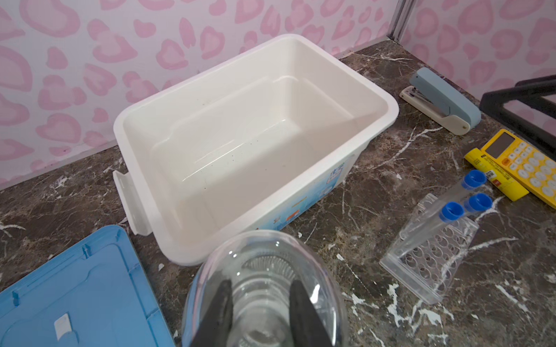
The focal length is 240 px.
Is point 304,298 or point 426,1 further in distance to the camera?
point 426,1

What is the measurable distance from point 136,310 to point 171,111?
0.912 feet

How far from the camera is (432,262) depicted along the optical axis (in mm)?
357

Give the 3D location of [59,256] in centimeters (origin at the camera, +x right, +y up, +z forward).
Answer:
(-35.5, -12.6, 36.5)

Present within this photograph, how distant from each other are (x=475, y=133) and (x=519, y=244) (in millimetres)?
214

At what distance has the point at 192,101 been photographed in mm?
359

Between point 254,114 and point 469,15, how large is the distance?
567mm

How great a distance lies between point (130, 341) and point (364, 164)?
46.2 centimetres

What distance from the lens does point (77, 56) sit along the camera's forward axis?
1.254 feet

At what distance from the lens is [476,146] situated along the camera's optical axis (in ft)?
1.642

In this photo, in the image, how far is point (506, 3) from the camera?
1.702ft

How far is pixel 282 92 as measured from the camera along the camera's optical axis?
0.466m

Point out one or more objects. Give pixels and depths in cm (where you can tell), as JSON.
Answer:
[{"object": "white plastic box", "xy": [242, 138], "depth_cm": 47.5}, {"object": "clear round glass flask", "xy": [262, 258]}]

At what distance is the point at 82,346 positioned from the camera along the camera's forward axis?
1.043ft

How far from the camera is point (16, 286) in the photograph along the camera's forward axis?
1.128 ft

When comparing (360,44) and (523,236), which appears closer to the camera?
(523,236)

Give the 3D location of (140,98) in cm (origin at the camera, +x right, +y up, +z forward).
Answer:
(-30.3, 15.6, 49.0)

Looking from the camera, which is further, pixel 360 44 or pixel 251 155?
pixel 360 44
